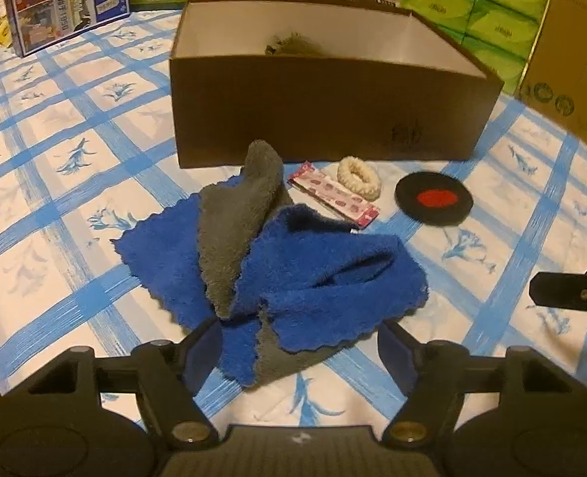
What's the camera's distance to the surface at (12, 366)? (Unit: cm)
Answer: Approximately 20.8cm.
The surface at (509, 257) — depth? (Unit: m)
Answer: Roughly 0.324m.
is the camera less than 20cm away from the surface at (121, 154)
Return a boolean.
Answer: False
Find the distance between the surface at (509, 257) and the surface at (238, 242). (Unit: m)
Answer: Straight line: 0.262m.
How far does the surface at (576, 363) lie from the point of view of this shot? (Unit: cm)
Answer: Looks like 25.0cm.
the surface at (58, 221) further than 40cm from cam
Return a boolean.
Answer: False
